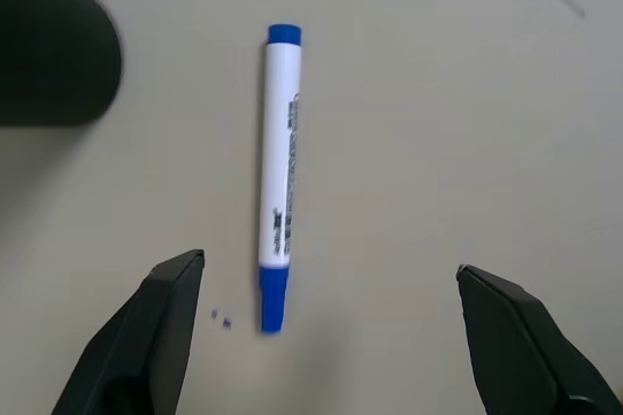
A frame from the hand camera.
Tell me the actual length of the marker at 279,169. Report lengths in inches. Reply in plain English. Measured end to end, the marker at 279,169 is approximately 5.3 inches.
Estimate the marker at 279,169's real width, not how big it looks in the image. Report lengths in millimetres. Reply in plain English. For the marker at 279,169, the width is 14 millimetres.
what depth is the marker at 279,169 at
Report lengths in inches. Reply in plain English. Along the camera's viewing axis, the marker at 279,169 is 7.6 inches out.
